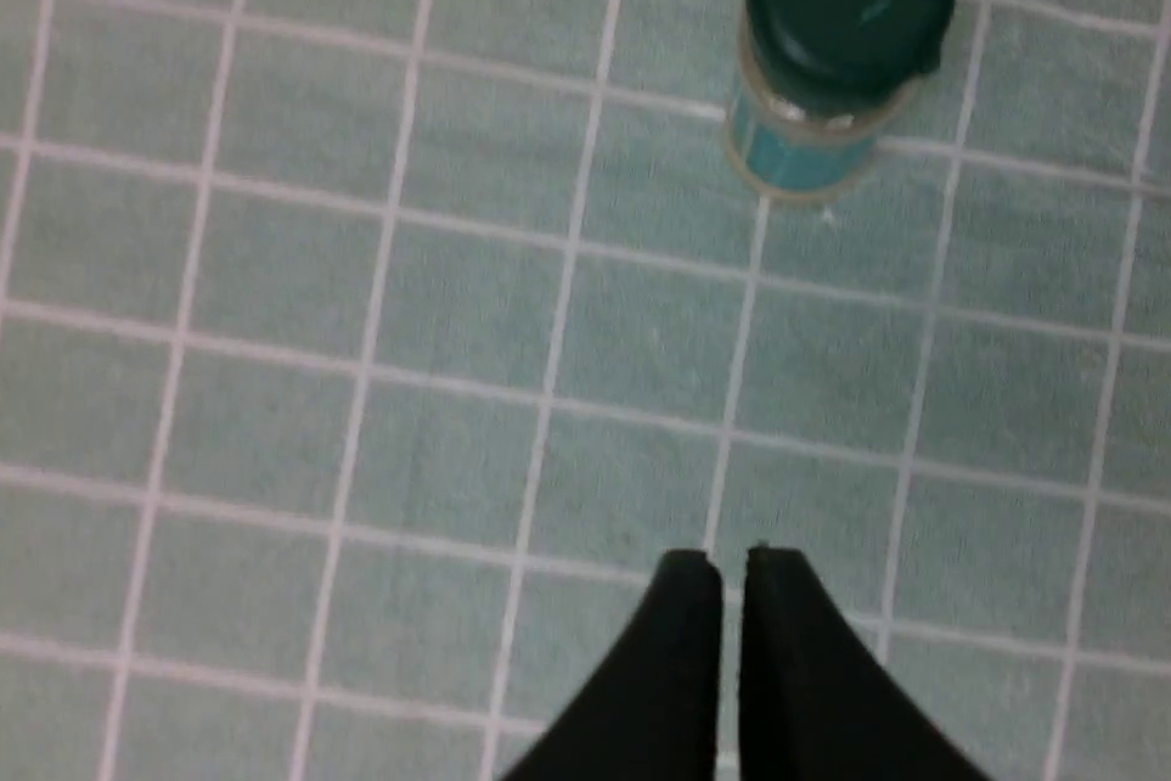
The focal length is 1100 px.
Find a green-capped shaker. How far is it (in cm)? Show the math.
Location: (833, 52)
Endpoints: (740, 38), (939, 64)
Span in pixels = √((939 − 740)² + (64 − 38)²) = 201 px
True span ≈ 3.5 cm
Depth = focal length × true span / span in pixels = 1100 × 3.5 / 201 = 19.2 cm
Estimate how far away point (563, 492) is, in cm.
28.6
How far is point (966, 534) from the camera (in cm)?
28.6
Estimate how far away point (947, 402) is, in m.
0.288
